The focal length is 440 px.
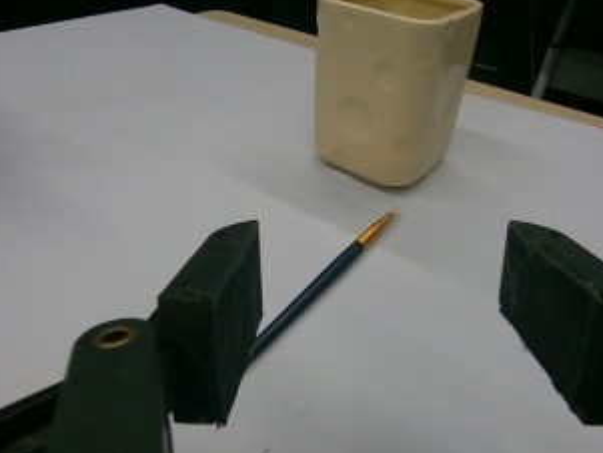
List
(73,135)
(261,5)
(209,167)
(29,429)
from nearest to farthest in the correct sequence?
(29,429), (209,167), (73,135), (261,5)

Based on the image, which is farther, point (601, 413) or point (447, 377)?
point (447, 377)

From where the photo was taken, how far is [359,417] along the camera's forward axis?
167 millimetres

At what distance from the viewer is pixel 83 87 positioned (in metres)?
0.41

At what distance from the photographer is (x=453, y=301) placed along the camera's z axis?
211 mm

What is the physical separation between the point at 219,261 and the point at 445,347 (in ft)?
0.47

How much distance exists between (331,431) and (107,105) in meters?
0.33

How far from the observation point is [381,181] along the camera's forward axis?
280mm

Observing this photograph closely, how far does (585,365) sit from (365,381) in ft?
0.40

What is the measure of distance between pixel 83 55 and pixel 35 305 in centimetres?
34.5

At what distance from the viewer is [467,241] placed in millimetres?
247

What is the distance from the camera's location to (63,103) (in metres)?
0.38

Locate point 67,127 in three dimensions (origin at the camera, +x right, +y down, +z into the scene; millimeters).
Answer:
(-177, -75, 347)

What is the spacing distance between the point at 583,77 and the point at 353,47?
4.944ft

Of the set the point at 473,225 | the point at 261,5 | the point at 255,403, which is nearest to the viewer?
the point at 255,403

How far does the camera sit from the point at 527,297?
8.5 centimetres

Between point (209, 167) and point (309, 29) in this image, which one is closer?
point (209, 167)

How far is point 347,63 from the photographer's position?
0.25 metres

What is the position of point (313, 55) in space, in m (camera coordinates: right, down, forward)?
(0.014, -0.194, 0.491)

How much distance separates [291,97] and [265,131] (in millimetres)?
70

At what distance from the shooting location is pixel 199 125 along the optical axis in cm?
35.5

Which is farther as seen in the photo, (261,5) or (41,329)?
(261,5)

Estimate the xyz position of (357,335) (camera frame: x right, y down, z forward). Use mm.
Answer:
(26, 50, 197)
